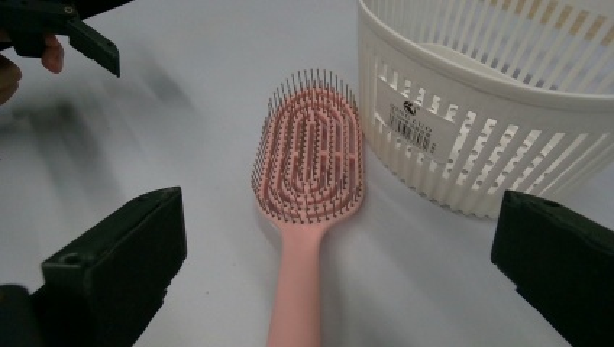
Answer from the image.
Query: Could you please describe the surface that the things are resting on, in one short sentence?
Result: They are resting on a plain, pale, smooth surface.
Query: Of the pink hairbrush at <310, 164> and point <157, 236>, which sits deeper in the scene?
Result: the pink hairbrush at <310, 164>
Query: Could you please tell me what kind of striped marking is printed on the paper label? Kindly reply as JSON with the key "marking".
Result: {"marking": "barcode"}
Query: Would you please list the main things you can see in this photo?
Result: Pink hairbrush, white slotted basket, black gripper parts
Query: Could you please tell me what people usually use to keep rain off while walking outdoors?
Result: An umbrella
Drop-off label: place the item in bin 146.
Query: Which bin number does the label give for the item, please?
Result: Bin 146
